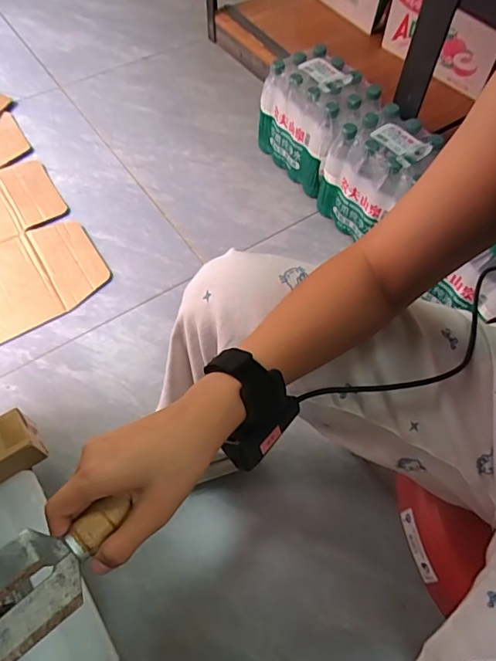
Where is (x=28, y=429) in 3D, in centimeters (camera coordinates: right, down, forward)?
(-30.3, 13.7, 66.2)

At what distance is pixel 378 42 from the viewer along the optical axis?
132.6cm

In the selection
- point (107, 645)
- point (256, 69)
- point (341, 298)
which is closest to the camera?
point (341, 298)

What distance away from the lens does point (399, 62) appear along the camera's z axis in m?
1.324

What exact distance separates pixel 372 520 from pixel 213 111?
1.115 metres

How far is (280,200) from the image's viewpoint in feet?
3.808

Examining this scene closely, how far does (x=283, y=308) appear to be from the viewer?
0.388 metres

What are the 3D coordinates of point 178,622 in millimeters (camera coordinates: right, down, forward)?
(-102, 432, 710)

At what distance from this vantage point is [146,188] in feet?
3.870

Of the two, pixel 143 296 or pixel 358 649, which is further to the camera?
pixel 143 296

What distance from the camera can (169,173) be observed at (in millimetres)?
1197

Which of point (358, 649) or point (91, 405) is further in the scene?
point (91, 405)

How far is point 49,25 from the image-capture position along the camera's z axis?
59.24 inches

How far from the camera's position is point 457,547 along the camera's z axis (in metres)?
0.509

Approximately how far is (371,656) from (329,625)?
69 mm

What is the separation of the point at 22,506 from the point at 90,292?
496 millimetres

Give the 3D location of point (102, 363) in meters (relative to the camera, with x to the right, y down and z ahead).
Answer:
(-0.284, 0.064, 0.935)

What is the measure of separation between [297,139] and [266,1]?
61.7 cm

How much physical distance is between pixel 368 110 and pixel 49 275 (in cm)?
75.5

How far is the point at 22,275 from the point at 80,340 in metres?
0.217

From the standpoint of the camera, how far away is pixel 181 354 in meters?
0.546

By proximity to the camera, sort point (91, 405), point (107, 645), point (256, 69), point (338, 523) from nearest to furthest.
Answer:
point (107, 645) < point (338, 523) < point (91, 405) < point (256, 69)

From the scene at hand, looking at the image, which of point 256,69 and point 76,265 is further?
point 256,69
